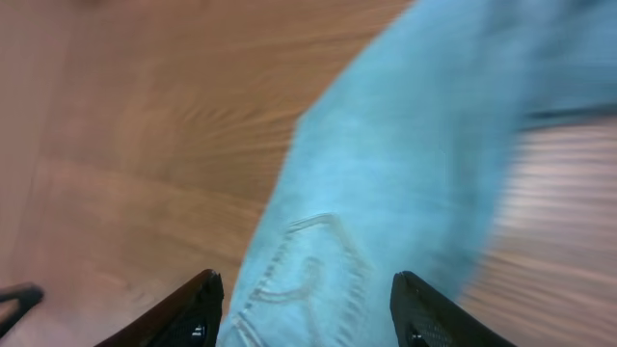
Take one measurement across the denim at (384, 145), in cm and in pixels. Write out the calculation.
Real size ≈ 19.0 cm
Opposite edges: (324, 94), (489, 234)
Size in pixels = √((489 − 324)² + (234 − 94)²) = 216 px
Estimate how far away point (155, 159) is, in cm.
50.6
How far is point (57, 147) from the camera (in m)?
0.700
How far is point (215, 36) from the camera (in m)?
0.489
